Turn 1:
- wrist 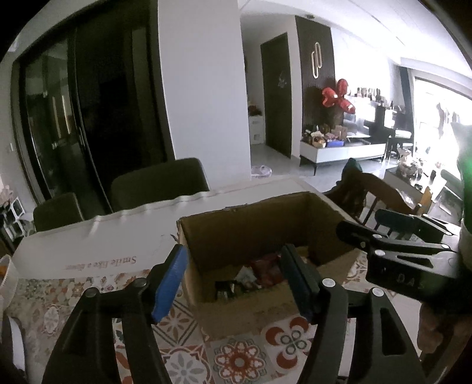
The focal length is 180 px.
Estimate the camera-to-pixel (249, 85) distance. 3.35 m
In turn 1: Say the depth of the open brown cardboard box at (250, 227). 0.30 m
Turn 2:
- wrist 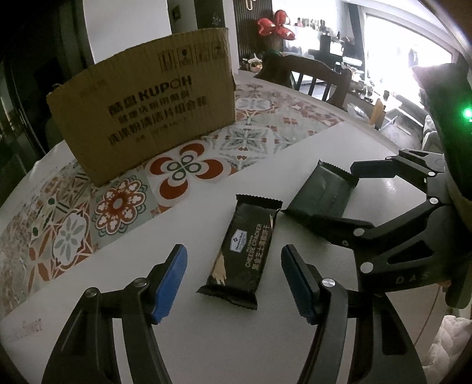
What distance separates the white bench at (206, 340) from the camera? 0.10 m
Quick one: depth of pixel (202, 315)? 0.11 m
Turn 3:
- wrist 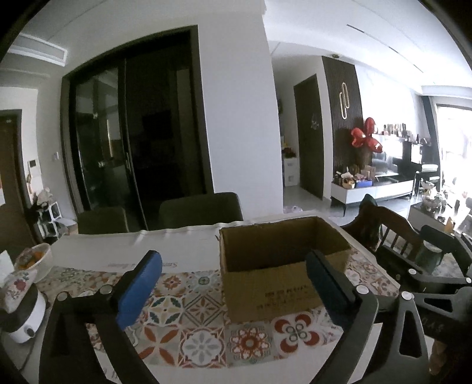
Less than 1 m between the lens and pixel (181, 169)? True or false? false
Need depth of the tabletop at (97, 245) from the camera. 0.63 m
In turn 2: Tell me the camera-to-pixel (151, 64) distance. 0.14 m
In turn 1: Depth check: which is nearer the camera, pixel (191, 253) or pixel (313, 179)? pixel (191, 253)
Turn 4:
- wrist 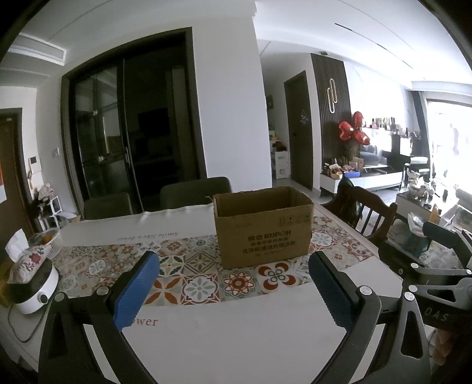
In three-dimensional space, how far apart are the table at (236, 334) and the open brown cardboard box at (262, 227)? 0.23 m
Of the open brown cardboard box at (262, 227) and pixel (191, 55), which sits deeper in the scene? pixel (191, 55)
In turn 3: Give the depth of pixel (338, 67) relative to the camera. 1.81 m
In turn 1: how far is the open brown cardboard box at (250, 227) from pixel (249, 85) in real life 3.99 m
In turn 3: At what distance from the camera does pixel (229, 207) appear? 0.79 m
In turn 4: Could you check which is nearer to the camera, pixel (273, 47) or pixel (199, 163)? pixel (199, 163)
